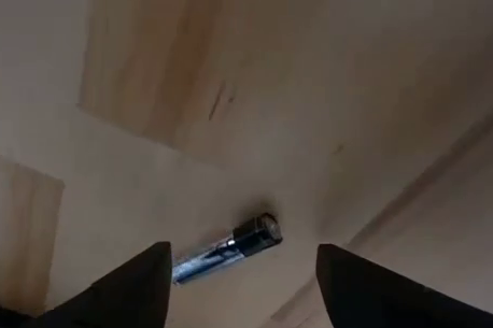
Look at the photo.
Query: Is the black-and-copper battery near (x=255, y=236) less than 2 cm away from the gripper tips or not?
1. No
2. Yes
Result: 2
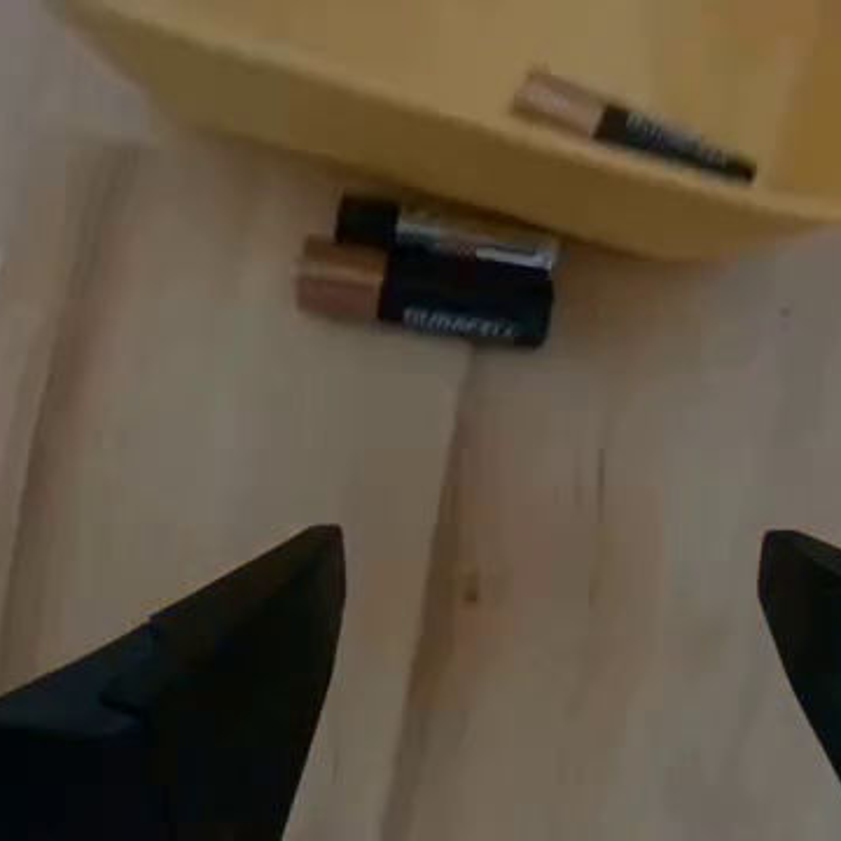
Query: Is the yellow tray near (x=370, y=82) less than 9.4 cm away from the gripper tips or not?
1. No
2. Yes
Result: 2
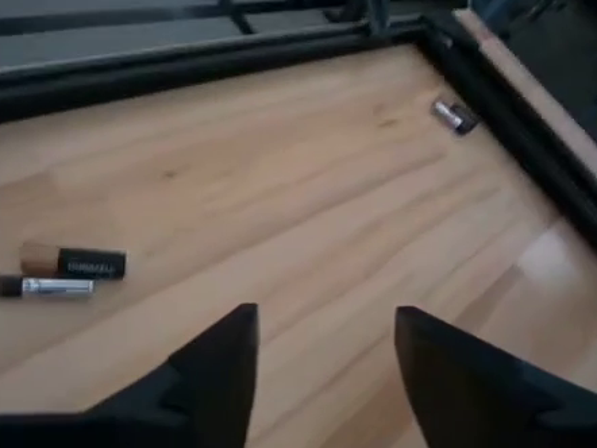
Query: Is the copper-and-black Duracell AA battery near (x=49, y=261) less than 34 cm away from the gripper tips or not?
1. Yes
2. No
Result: 1
